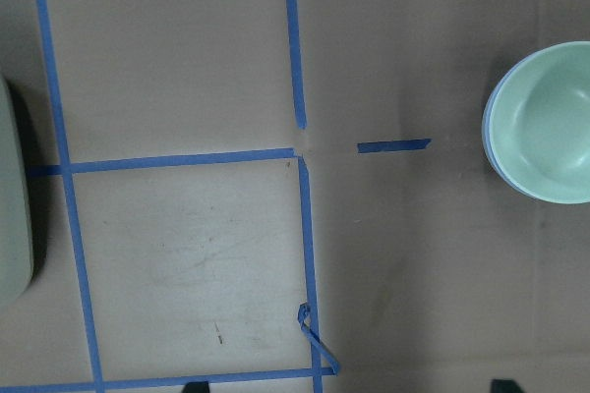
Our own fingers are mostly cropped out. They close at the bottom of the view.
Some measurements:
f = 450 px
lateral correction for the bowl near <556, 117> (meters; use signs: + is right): 0.222
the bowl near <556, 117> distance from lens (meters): 0.446
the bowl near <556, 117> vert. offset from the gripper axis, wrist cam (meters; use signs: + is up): 0.129
